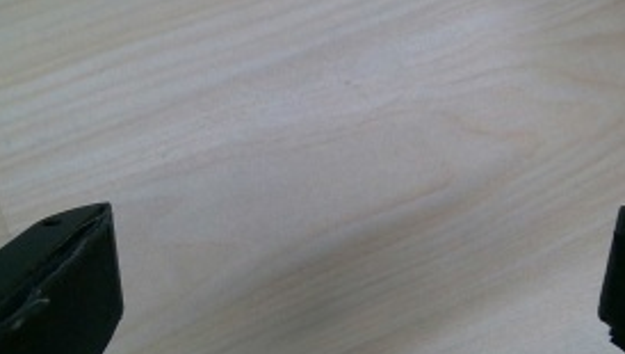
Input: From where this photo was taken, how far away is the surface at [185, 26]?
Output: 17.5 centimetres.
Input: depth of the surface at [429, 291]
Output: 15.3 centimetres.
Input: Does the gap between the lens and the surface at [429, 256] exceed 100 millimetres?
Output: Yes.
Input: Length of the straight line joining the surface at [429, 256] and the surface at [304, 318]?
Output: 4.4 centimetres.
